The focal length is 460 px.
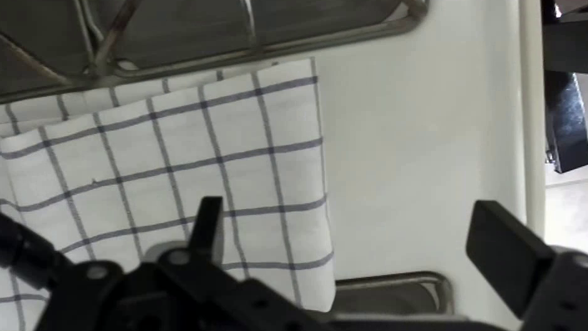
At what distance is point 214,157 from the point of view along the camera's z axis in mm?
315

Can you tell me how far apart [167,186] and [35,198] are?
100mm

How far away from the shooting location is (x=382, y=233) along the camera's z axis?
1.080ft

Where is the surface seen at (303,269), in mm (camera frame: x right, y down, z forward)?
(7, 75, 331)

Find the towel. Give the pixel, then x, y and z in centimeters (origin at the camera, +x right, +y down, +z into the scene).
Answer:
[156,154], at (-9.6, -0.8, 31.5)

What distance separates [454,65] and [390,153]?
6.8 centimetres

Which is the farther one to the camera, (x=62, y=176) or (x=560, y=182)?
(x=560, y=182)

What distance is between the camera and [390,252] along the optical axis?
333 mm

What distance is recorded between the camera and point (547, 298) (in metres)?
0.097

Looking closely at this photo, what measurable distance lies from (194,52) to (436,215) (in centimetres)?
19.9

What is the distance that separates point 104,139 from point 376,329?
0.269 m

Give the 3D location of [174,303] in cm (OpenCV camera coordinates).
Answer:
(-2.9, 3.4, 10.9)

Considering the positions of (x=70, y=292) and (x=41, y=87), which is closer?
(x=70, y=292)

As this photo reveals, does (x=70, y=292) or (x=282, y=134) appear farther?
(x=282, y=134)

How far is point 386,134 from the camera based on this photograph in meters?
0.311

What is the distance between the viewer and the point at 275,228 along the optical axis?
0.327m

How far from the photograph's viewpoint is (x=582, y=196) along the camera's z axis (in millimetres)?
1045

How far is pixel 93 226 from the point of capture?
0.329 metres
